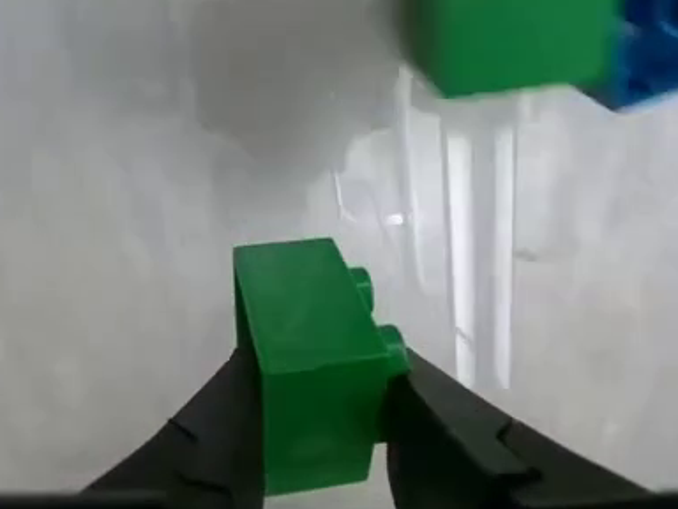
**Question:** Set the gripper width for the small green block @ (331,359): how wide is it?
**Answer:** Best guess: 0.9 inches.

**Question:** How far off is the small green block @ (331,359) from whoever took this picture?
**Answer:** Roughly 3.3 inches from the viewpoint.

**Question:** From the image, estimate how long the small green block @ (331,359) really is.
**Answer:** It measures roughly 1.8 inches.

